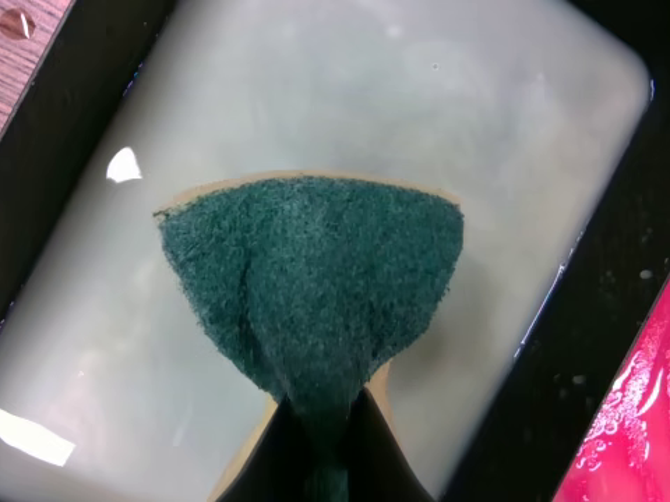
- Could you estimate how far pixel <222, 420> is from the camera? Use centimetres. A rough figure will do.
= 16
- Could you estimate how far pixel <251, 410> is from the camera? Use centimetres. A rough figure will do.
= 16
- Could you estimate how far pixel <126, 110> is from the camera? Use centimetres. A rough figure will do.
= 15
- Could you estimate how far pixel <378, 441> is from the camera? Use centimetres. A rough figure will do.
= 7
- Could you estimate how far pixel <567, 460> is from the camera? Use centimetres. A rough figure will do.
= 14
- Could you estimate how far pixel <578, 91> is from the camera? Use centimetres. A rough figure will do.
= 18
